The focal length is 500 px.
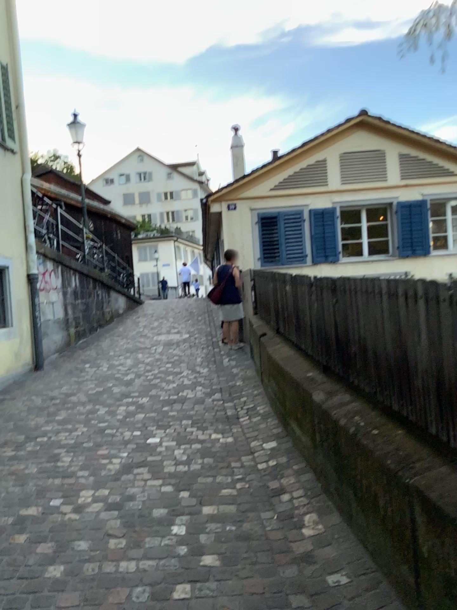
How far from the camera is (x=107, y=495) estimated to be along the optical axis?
3131 millimetres

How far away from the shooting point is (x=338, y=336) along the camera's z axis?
2.92 meters

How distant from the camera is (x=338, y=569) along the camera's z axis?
225 cm

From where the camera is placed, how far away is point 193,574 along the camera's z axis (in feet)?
7.59

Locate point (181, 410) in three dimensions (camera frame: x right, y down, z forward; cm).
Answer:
(-45, 108, 491)

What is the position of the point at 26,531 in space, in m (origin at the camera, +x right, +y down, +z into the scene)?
(-1.09, 1.26, 2.73)

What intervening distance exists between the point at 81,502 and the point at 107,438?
1145mm

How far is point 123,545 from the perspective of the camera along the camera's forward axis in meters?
2.57

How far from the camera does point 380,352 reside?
7.57 feet

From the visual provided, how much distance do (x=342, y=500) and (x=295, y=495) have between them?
0.45m

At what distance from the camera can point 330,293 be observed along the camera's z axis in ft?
9.82

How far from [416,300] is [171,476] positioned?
2193 mm

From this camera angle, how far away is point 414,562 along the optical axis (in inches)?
71.3

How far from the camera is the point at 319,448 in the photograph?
307 cm

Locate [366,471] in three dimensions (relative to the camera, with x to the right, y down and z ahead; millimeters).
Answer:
(602, 750, 2184)
